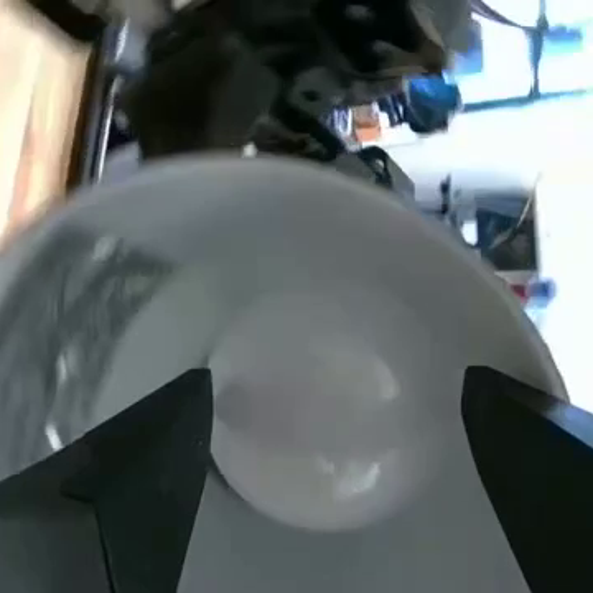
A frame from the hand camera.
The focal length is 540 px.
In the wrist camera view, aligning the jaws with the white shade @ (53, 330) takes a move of 63 mm to the left and 8 mm up.
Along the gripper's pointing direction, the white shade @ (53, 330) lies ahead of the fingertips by 12 mm.
